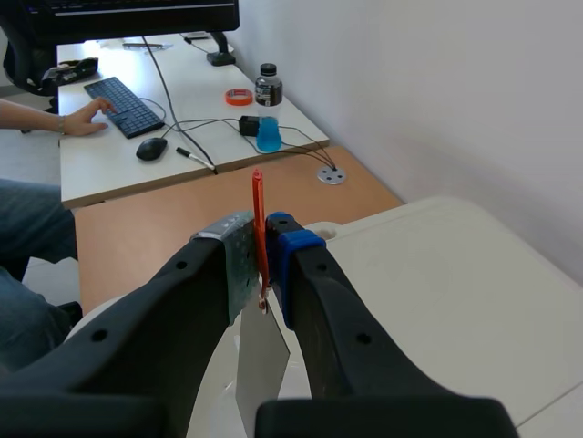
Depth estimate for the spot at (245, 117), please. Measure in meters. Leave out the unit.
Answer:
1.014
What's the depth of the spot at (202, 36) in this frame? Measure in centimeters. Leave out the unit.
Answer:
163.7
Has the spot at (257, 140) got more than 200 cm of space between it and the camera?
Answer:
Nope.
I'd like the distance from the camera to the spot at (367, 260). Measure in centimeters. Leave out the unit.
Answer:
42.7
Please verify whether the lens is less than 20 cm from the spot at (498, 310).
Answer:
Nope.
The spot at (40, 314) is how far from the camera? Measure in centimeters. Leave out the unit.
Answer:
85.3
